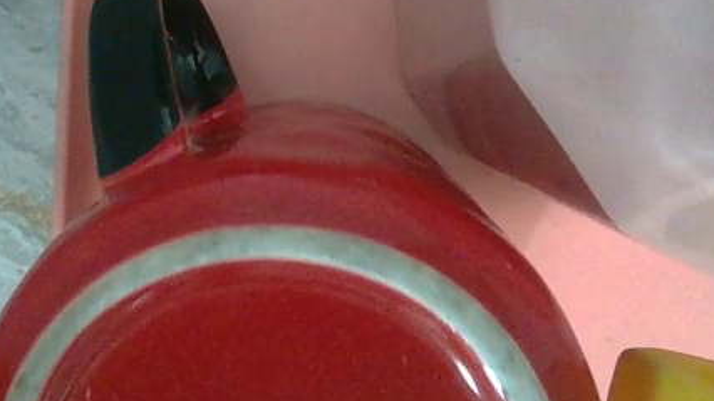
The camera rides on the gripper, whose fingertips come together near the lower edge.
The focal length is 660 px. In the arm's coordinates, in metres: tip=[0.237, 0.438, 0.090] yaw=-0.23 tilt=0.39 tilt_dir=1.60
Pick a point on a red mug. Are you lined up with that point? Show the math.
Red mug: pixel (285, 339)
Spot straight below the gripper: (289, 386)
Offset right in the picture: about 0.002 m
Offset up in the picture: about 0.014 m
Picture right, in the arm's axes = (cos(yaw), sin(yaw)) = (cos(-0.23), sin(-0.23)) = (0.974, -0.228)
Picture up, in the arm's axes = (-sin(yaw), cos(yaw)) = (0.228, 0.974)
Move = offset right * picture right + offset up * picture up = 0.002 * (0.974, -0.228) + 0.014 * (0.228, 0.974) = (0.005, 0.013) m
New position = tip + move = (0.237, 0.438) + (0.005, 0.013) = (0.242, 0.451) m
Length of the move = sqrt(0.005^2 + 0.013^2) = 0.014 m
Lined up (within 0.02 m)? 0.014 < 0.02, so yes
